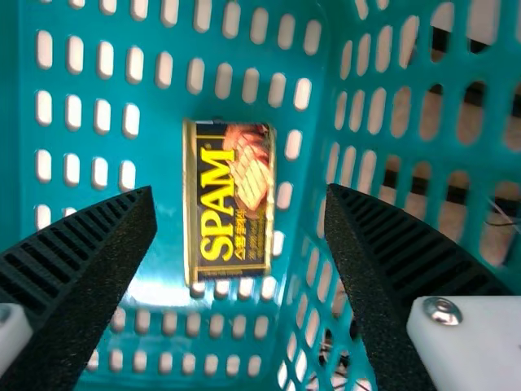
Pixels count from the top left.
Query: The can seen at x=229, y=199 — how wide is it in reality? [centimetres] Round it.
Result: roughly 5 centimetres
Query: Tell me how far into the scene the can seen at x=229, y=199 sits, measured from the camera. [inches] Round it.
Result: roughly 7 inches
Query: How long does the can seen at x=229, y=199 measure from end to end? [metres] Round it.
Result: roughly 0.08 metres
